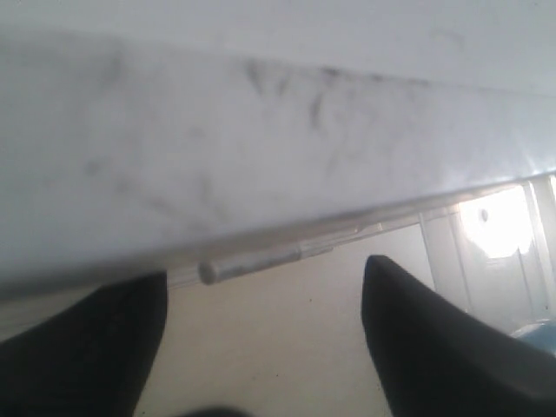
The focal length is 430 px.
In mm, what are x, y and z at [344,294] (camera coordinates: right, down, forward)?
(59, 92, 374)

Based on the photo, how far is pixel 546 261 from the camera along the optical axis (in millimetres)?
638

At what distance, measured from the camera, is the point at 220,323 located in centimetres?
29.7

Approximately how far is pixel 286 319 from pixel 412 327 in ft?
0.829

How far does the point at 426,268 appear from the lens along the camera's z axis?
458 mm

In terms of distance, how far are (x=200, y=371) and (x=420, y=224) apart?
29.8cm

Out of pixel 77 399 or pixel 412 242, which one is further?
pixel 412 242

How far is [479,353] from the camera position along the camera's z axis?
70 millimetres

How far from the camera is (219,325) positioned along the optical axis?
0.972 ft

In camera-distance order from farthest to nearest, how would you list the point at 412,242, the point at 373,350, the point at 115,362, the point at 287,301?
1. the point at 412,242
2. the point at 287,301
3. the point at 373,350
4. the point at 115,362

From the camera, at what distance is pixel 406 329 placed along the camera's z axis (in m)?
0.092

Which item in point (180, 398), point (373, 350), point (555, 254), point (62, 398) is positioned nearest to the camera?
point (62, 398)

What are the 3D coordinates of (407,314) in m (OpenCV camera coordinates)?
(0.028, 0.026, 0.090)

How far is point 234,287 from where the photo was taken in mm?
313

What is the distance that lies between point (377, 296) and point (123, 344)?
0.200 ft

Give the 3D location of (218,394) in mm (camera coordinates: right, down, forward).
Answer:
(-38, 134, 280)

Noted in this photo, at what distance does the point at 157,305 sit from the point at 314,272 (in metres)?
0.264

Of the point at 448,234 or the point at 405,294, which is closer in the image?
the point at 405,294

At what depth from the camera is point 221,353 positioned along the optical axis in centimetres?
29.1

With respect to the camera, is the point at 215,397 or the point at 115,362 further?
the point at 215,397

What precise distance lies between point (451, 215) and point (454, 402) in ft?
1.593

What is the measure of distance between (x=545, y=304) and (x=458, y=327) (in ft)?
2.041

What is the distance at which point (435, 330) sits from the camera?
0.079 m
